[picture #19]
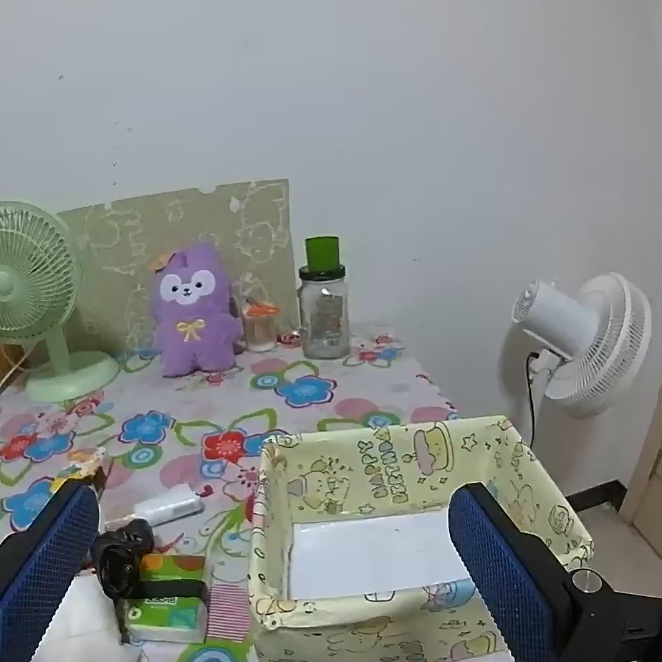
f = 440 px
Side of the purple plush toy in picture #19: left.
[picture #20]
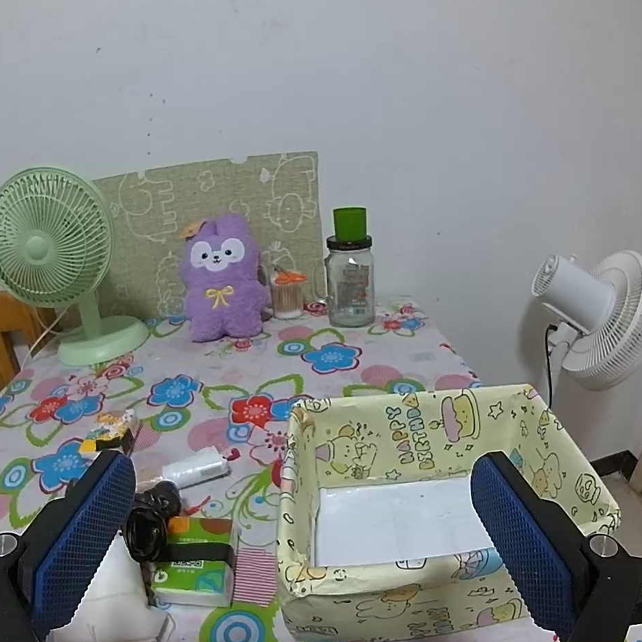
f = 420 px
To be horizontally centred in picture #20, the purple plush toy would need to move right.
